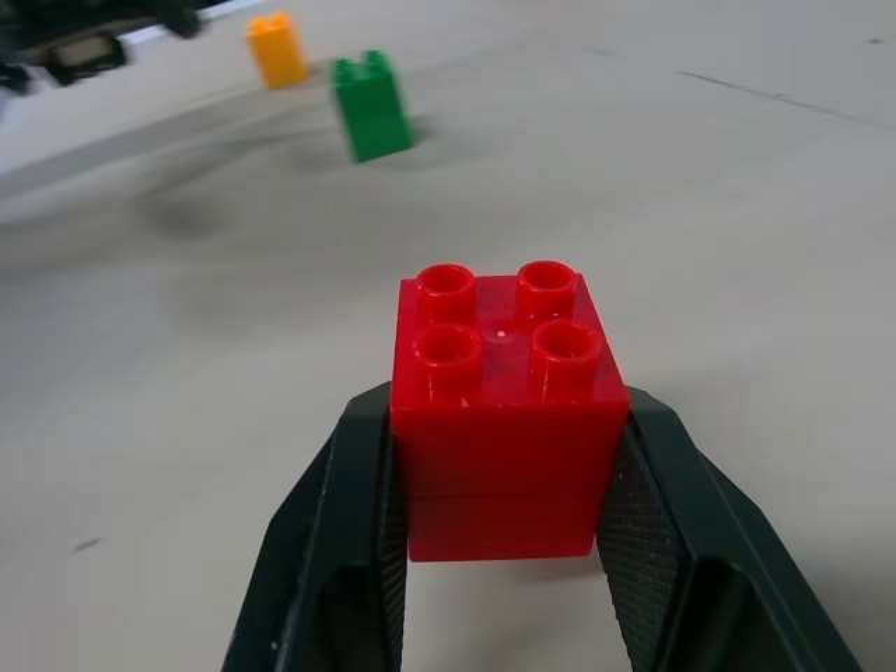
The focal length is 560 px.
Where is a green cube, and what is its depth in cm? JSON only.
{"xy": [374, 122], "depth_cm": 25.8}
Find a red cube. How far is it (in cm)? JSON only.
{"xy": [508, 406], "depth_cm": 7.0}
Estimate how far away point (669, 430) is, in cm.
7.1
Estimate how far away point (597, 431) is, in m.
0.073
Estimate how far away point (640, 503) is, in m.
0.067
